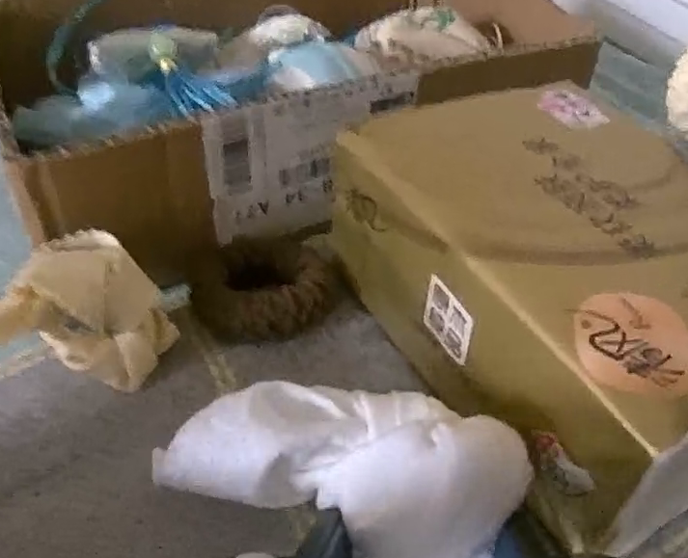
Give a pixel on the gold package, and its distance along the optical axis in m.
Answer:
[587, 286], 0.162 m

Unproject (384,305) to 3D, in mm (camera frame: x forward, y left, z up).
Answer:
(220, -12, -8)

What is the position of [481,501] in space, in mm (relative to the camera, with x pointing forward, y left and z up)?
(139, -27, -45)

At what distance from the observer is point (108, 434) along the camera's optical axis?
203 millimetres

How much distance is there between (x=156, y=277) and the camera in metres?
0.24

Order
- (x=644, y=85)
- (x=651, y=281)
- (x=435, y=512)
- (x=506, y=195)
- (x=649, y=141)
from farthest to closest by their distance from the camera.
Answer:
(x=644, y=85) → (x=649, y=141) → (x=506, y=195) → (x=651, y=281) → (x=435, y=512)

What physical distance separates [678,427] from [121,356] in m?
0.15

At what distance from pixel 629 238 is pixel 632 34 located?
0.32 m

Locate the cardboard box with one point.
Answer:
(279, 93)

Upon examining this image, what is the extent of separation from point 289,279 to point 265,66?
0.08 metres

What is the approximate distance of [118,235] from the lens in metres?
0.22

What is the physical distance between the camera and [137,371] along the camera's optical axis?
0.21 m

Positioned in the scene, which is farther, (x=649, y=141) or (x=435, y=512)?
(x=649, y=141)

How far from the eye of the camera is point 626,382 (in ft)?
0.47

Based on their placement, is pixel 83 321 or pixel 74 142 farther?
pixel 74 142

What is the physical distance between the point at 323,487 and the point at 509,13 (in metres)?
0.25

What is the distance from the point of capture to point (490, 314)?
0.17 m

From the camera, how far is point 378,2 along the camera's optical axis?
0.36m

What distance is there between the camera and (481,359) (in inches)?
7.09
